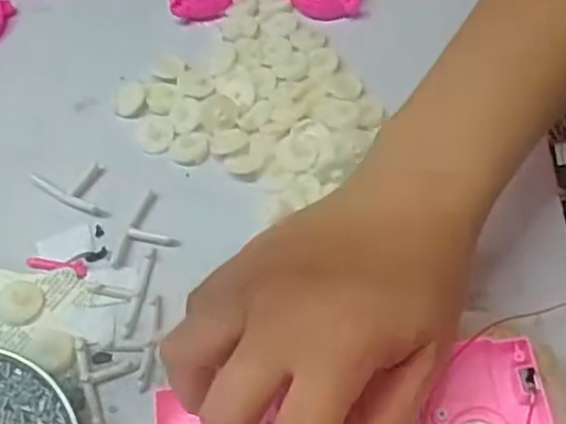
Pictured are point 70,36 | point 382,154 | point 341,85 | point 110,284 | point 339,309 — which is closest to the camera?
point 339,309

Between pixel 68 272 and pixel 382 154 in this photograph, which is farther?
pixel 68 272

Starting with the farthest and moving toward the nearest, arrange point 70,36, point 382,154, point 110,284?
1. point 70,36
2. point 110,284
3. point 382,154

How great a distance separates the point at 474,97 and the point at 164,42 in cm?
25.1

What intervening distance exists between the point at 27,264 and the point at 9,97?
4.86 inches

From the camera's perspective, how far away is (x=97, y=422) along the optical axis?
343 millimetres

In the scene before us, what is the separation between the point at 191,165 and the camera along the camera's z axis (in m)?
0.422

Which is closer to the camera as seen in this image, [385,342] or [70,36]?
[385,342]

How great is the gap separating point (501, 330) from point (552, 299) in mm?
56

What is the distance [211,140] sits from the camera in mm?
424

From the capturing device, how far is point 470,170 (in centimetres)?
28.6

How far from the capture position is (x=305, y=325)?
0.826 feet

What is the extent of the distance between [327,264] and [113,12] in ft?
1.036

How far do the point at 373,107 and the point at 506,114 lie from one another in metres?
0.146

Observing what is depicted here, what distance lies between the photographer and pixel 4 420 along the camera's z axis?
0.332 meters

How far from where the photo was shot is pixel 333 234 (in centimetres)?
25.9

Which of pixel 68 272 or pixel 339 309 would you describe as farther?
pixel 68 272

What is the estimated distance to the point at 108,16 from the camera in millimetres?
492

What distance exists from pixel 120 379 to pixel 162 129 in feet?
0.511

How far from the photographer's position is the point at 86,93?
1.515 feet

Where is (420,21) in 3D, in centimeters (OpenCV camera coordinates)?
(9.7, -13.3, 49.0)

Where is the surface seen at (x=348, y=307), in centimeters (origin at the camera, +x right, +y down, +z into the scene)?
(2.3, 3.3, 24.8)

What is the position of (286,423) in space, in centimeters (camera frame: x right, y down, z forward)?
(0.1, 7.4, 25.1)
